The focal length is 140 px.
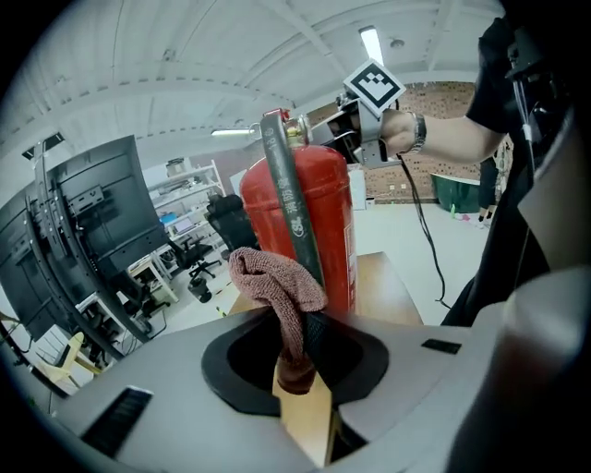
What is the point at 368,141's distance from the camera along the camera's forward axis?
0.166m

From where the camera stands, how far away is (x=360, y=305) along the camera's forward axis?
354mm

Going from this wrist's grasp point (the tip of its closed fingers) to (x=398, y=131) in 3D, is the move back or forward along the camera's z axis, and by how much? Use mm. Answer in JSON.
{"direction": "forward", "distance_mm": 44}

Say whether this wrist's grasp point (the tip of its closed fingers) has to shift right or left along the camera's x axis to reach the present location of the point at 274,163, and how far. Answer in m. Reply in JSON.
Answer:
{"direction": "left", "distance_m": 0.020}

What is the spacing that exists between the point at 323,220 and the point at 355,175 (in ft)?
10.458

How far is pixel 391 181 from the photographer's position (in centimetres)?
266.7

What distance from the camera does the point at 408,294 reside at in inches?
12.82

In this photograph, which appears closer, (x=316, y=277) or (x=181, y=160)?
(x=316, y=277)

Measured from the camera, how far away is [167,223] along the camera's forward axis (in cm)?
215.8

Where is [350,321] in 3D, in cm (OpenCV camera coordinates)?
(3.4, 5.1, 6.8)

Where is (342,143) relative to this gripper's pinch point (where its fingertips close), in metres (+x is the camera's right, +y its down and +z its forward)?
(0.083, -0.209, 0.106)

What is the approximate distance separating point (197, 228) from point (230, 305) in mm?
1668

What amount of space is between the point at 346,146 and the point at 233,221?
4.735 feet

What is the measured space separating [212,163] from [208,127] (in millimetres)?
1045

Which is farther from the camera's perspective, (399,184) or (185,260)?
(399,184)

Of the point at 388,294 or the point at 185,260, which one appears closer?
the point at 388,294

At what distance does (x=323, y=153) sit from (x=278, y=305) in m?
0.104

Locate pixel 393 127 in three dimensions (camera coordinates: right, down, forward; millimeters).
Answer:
(154, -156, 151)

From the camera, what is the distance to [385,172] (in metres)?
2.645

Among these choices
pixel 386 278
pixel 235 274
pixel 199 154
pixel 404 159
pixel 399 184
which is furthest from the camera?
pixel 199 154

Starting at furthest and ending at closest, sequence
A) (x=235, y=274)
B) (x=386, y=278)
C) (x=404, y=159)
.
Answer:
(x=404, y=159) > (x=386, y=278) > (x=235, y=274)

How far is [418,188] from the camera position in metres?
2.360

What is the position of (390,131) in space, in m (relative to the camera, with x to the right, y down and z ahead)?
(0.149, -0.151, 0.157)

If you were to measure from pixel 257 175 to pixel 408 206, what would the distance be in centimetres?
365.9

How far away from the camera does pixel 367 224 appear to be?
2.323 metres

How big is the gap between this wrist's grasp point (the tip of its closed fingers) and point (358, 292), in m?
0.378

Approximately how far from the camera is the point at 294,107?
2.938m
